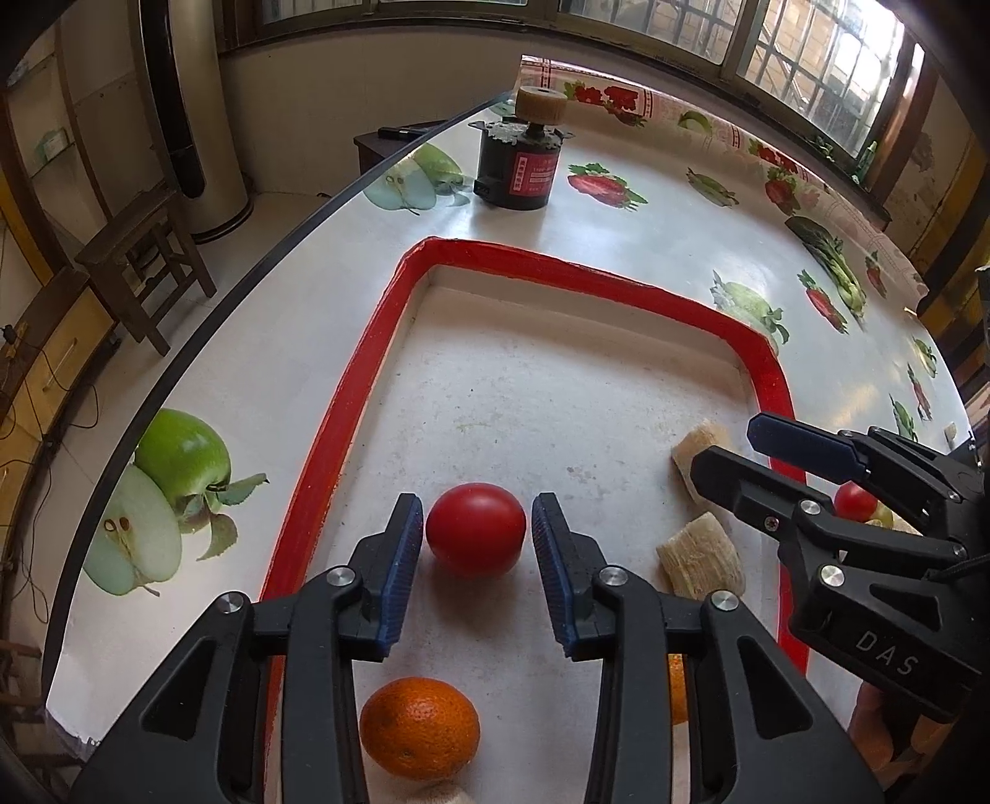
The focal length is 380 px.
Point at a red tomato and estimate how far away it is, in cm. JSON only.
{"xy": [474, 538], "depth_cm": 10.8}
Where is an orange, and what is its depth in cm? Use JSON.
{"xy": [419, 727], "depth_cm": 7.4}
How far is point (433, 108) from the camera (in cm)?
106.7
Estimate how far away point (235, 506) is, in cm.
12.9
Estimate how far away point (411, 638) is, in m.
0.11
